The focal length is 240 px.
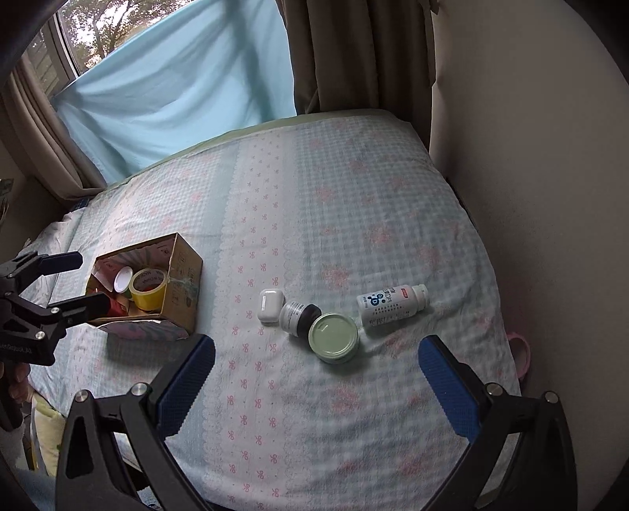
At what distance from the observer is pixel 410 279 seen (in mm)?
380

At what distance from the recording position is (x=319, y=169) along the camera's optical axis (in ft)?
1.81

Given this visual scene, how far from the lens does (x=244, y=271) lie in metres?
0.45

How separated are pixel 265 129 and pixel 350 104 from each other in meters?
0.32

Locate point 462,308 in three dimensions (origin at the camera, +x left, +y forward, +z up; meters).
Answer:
(-0.236, 0.336, -0.064)

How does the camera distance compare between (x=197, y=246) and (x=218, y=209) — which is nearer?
(x=197, y=246)

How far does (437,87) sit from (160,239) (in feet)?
3.04

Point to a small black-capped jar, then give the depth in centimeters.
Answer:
(297, 315), 34.1 centimeters

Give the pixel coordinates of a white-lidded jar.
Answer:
(122, 278)

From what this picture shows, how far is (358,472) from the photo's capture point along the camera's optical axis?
0.801ft

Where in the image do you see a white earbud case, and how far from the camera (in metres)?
(271,304), 0.393 metres

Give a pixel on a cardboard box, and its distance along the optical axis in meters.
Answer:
(184, 275), 0.407 meters

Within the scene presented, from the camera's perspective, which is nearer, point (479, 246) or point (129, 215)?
point (479, 246)

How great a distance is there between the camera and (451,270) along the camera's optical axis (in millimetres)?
371

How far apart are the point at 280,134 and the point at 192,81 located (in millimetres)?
549

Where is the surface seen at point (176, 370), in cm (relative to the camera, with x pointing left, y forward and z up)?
(5.6, 7.8, -4.0)

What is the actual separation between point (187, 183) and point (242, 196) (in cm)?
25.1

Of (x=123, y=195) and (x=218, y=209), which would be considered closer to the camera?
(x=218, y=209)

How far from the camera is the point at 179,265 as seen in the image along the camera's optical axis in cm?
39.4

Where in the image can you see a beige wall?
(530, 157)

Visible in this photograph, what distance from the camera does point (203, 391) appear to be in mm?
343

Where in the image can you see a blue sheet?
[177,79]

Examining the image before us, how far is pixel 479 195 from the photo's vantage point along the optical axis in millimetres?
545
